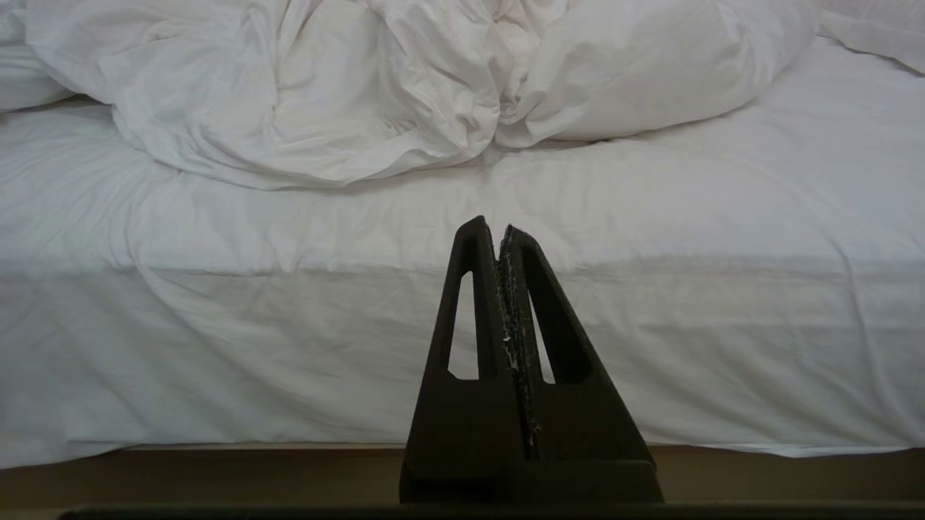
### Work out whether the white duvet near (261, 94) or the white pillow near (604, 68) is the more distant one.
The white duvet

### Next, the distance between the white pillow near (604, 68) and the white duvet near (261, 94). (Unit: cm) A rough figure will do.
Around 34 centimeters

